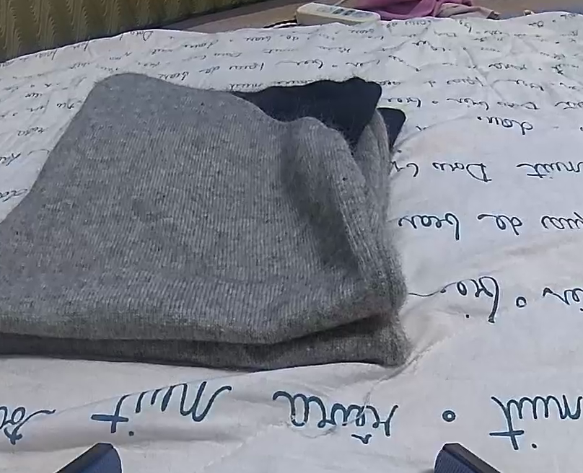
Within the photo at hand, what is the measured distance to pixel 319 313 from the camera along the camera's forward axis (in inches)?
7.19

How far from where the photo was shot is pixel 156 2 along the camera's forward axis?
1.13m

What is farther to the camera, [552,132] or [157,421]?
[552,132]

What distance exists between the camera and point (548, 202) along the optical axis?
284 millimetres

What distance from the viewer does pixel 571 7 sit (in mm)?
1343

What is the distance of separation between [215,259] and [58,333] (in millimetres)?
69

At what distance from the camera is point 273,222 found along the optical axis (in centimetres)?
23.5

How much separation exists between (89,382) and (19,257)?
0.07 metres

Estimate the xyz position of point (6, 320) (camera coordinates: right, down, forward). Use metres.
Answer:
(-0.111, 0.029, 0.188)

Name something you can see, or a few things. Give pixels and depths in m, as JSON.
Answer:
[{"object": "grey knit garment", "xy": [176, 238], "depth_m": 0.225}]

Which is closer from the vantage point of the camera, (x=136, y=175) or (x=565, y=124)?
(x=136, y=175)

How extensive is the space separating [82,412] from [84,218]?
0.10m

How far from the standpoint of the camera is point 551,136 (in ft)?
1.18

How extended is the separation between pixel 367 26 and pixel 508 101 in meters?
0.34

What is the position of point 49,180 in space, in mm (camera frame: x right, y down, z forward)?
(-119, -31, 248)

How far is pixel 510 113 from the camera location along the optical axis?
40.3cm

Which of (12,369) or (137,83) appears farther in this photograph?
(137,83)

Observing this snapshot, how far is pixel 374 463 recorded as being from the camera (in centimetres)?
14.9
